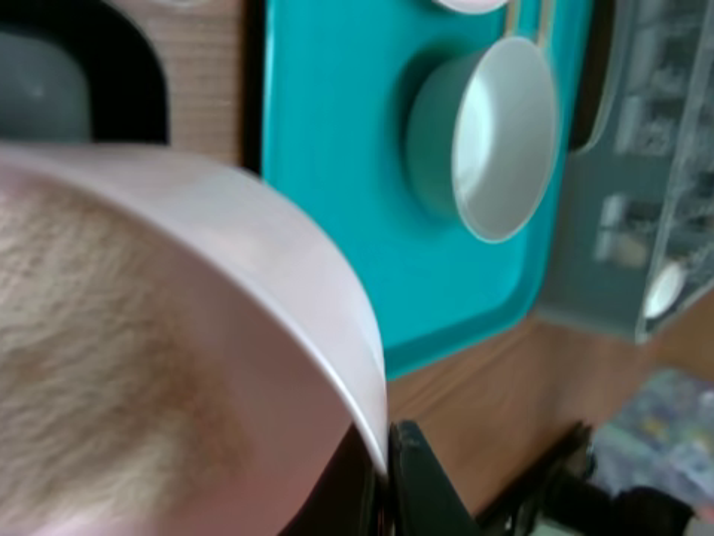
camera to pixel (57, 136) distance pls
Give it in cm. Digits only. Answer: 17.0
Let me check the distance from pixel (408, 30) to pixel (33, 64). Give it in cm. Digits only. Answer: 18.4
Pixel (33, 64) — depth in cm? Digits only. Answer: 16.1
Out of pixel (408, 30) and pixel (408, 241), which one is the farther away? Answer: pixel (408, 241)
